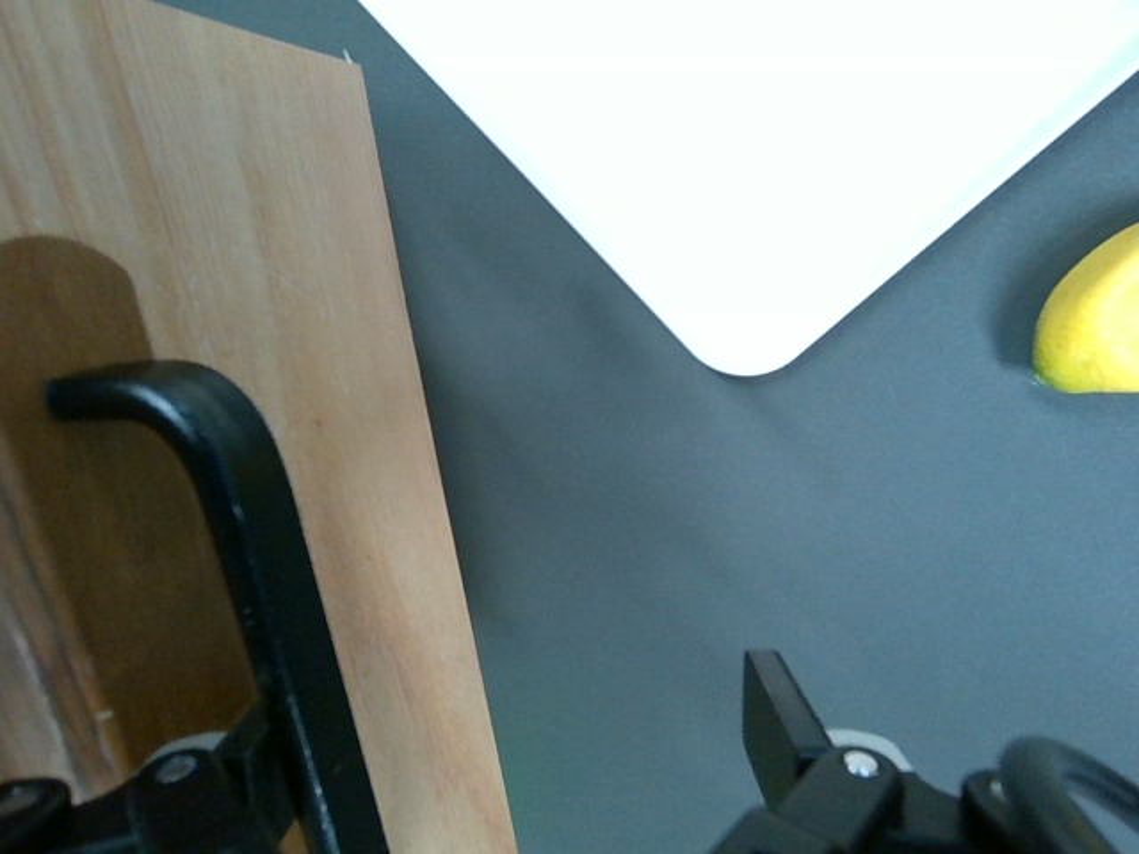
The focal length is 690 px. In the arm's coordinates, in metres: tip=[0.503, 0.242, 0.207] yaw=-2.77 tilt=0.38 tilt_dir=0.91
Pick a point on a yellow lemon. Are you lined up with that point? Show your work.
Yellow lemon: pixel (1086, 351)
Going straight down, the gripper lands at: (702, 398)
Offset right in the picture ≈ 0.152 m
Offset up in the picture ≈ 0.041 m
Picture right, in the arm's axes = (cos(yaw), sin(yaw)) = (cos(-2.77), sin(-2.77)) = (-0.932, -0.363)
Picture up, in the arm's axes = (-sin(yaw), cos(yaw)) = (0.363, -0.932)
Move = offset right × picture right + offset up × picture up = 0.152 × (-0.932, -0.363) + 0.041 × (0.363, -0.932) = (-0.127, -0.093) m
Goal = tip + move = (0.503, 0.242) + (-0.127, -0.093) = (0.376, 0.149) m
Length of the move = √((-0.127)² + (-0.093)²) = 0.157 m
Lined up (within 0.02 m)? 0.157 ≥ 0.02, so no
